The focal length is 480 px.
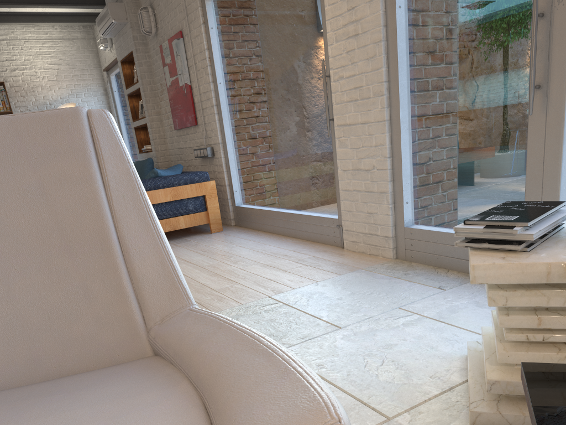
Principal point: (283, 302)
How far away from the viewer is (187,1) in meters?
4.86

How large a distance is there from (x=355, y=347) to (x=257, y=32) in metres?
3.29

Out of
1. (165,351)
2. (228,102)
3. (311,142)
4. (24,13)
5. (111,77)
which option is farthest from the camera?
(111,77)

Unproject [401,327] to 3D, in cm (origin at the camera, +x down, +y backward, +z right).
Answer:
(11, -217, 53)

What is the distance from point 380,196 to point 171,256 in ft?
7.58

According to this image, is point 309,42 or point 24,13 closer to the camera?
point 309,42

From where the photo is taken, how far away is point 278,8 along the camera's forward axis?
3.77 metres

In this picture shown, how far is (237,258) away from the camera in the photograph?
386cm

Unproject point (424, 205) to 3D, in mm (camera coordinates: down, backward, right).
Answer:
(-607, -3022, 886)

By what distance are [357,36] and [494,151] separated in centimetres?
118

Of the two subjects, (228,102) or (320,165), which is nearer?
(320,165)

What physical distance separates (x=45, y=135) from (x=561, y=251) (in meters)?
1.33

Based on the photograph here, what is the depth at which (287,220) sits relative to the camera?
439 centimetres

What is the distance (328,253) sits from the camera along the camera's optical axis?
3664 millimetres

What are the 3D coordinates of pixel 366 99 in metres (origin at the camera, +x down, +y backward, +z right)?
(-1.29, -3.07, 0.53)

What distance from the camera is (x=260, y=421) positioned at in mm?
667

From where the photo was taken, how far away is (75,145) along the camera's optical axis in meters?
1.15

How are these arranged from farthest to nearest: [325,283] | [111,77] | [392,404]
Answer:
[111,77], [325,283], [392,404]

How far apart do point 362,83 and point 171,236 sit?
285 centimetres

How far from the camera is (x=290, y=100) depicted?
156 inches

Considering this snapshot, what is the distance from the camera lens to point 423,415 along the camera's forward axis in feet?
4.94

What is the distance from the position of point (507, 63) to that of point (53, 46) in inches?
317

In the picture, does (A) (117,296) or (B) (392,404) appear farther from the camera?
(B) (392,404)
